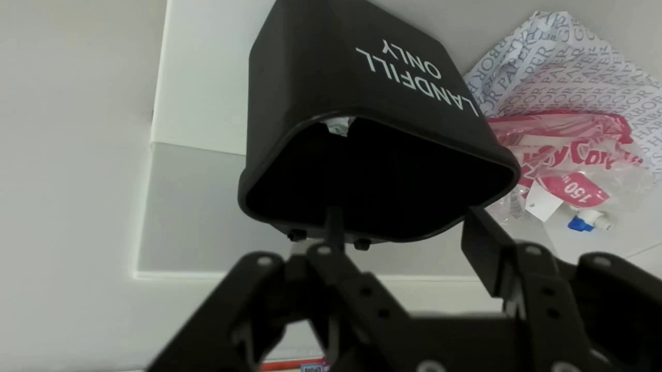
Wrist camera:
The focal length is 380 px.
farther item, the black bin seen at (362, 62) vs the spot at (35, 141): the spot at (35, 141)
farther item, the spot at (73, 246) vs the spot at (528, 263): the spot at (73, 246)
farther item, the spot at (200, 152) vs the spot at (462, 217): the spot at (200, 152)
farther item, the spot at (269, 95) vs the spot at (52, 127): the spot at (52, 127)
